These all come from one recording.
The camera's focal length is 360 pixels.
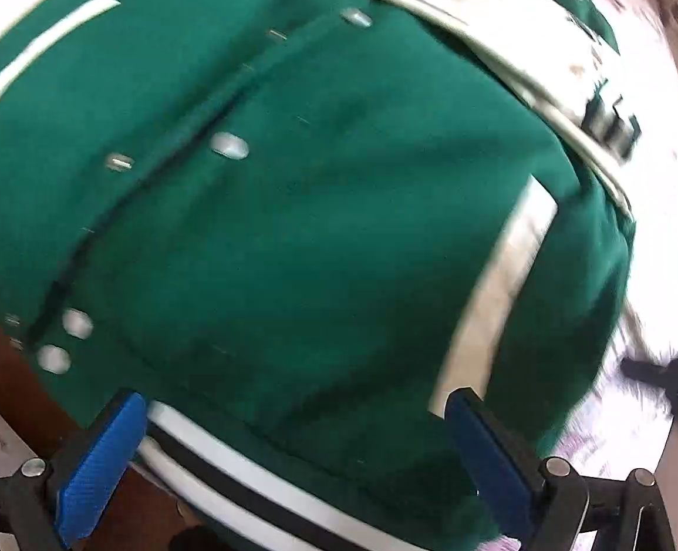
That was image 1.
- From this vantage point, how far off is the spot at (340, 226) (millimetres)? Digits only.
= 175
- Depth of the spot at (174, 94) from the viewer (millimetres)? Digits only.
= 176
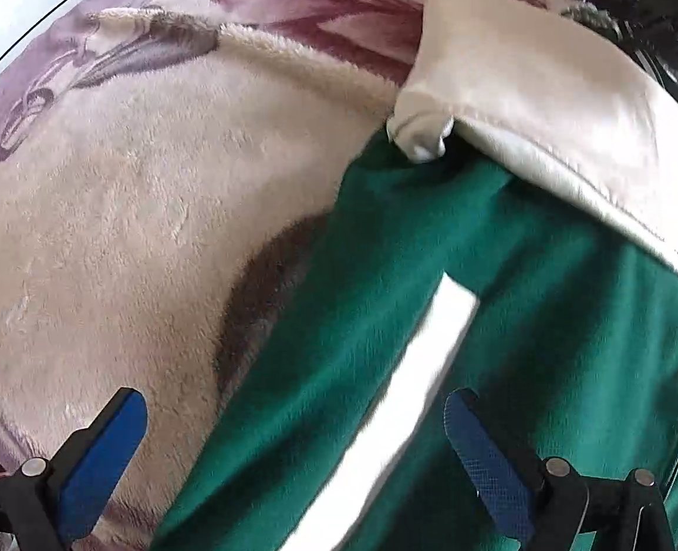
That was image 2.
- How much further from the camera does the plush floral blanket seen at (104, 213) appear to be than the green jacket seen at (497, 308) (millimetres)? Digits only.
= 30
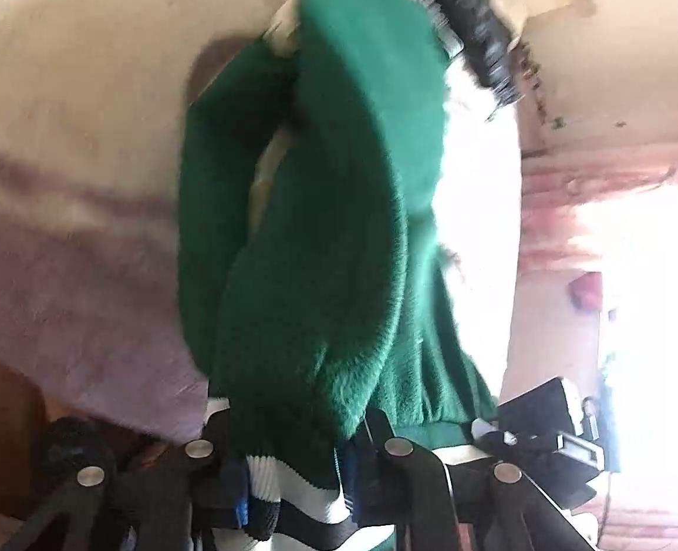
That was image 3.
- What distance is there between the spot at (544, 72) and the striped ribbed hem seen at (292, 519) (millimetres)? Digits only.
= 2119
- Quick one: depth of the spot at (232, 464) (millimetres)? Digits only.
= 74
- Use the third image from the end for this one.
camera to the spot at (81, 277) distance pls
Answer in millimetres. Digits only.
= 147
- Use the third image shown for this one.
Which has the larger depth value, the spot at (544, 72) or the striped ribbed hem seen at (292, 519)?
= spot at (544, 72)
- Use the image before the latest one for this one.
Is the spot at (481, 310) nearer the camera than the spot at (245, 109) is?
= Yes
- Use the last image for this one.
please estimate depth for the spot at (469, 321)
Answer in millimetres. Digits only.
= 518
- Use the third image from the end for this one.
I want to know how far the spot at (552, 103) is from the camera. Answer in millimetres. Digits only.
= 224
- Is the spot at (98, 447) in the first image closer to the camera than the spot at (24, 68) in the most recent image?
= Yes
